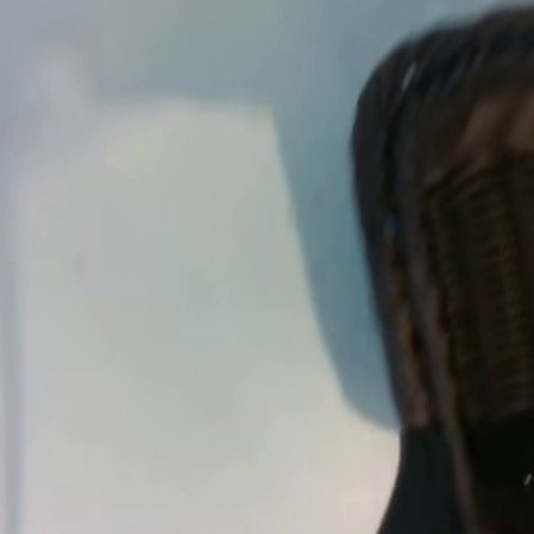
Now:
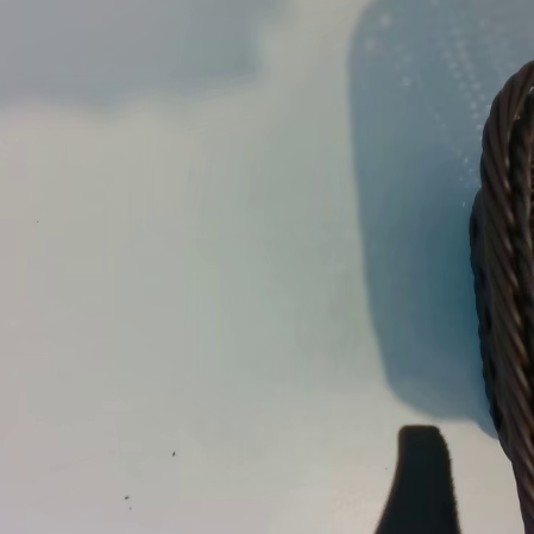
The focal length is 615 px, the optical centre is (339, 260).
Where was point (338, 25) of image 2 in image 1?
out of view
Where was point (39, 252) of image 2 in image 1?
out of view
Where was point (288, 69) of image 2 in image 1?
out of view
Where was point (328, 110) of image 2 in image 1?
out of view
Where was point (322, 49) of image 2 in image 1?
out of view
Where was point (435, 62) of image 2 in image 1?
out of view
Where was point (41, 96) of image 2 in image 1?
out of view
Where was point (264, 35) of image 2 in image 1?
out of view
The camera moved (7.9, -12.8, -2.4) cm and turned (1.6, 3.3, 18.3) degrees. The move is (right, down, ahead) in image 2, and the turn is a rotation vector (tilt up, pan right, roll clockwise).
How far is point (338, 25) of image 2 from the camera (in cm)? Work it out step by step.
Same point in image 1: out of view, so can't triangulate
Depth by eye ~ 34.2 cm
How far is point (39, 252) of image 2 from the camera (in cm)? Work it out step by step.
Same point in image 1: out of view, so can't triangulate
Depth by eye ~ 30.4 cm
